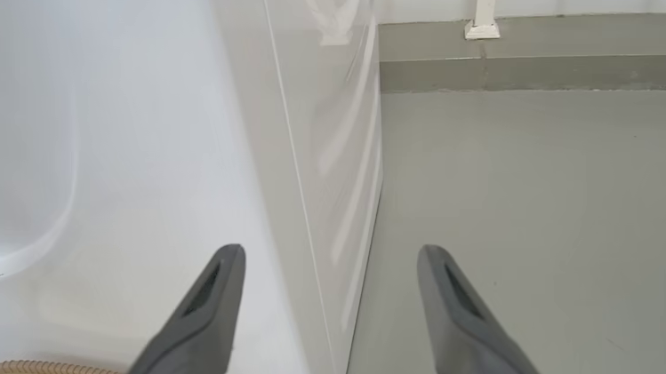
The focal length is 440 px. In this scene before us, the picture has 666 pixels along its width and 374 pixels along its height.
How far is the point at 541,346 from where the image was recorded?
17.53 inches

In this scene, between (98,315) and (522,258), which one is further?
(522,258)

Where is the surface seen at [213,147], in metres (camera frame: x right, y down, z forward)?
(-0.050, -0.017, 0.178)

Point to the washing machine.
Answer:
(148, 91)

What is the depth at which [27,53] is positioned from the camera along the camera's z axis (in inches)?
7.36

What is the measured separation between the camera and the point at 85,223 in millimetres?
228

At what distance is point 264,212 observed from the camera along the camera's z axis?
0.202 meters

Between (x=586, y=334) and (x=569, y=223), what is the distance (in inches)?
6.59

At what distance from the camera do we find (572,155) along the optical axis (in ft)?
2.239

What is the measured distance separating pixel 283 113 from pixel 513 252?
1.417 ft

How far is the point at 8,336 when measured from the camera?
35.0cm

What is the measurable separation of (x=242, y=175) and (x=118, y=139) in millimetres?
57

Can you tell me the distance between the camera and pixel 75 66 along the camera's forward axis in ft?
0.547

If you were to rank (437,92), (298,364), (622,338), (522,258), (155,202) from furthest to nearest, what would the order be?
(437,92) > (522,258) > (622,338) > (298,364) > (155,202)

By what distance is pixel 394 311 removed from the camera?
0.494m

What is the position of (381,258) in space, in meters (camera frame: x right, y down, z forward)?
(0.060, 0.090, 0.556)

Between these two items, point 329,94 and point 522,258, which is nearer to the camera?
point 329,94

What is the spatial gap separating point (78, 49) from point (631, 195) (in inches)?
26.30
